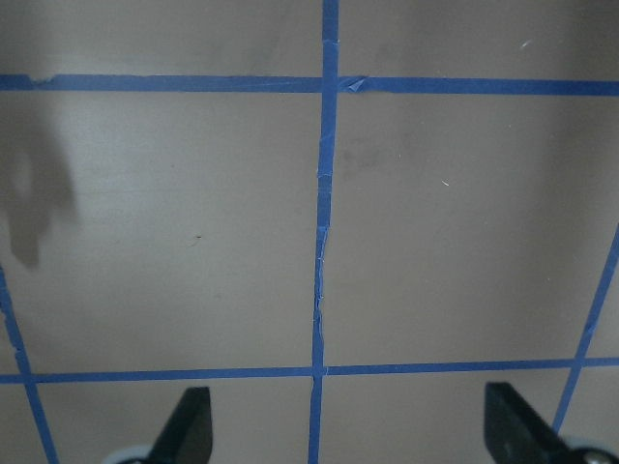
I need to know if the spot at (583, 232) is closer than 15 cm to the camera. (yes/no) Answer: no
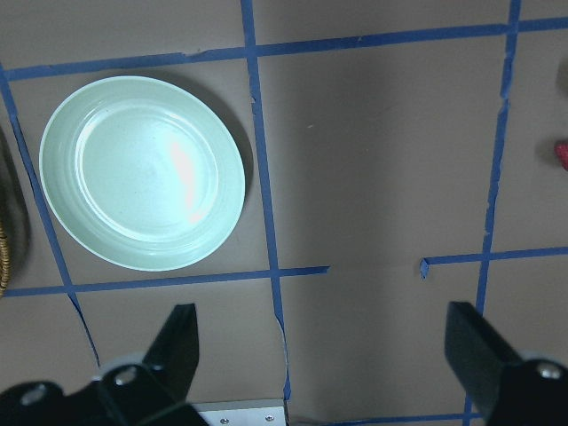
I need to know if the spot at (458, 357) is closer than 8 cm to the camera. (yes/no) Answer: no
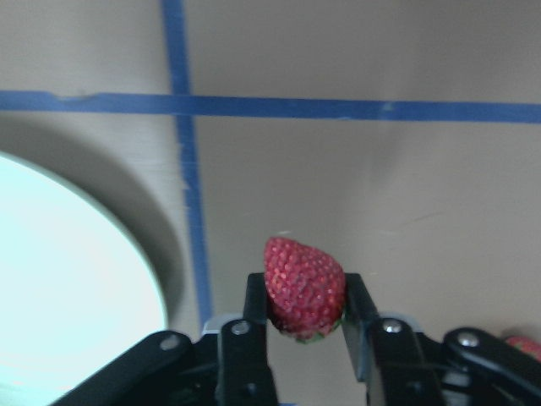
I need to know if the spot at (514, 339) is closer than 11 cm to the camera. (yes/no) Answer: no
